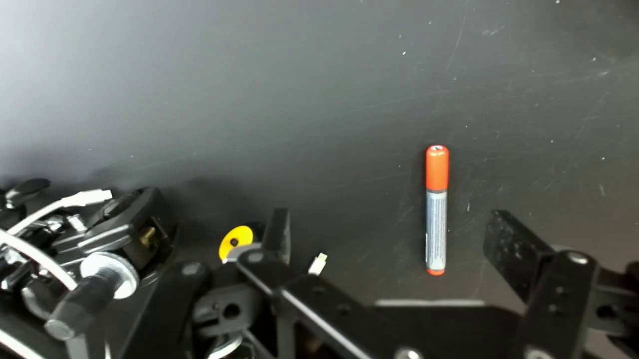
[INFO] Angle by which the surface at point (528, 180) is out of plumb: 90°
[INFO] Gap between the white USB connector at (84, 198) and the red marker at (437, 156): 27 centimetres
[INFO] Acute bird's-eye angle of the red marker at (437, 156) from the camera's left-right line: 83°
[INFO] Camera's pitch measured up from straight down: 23°
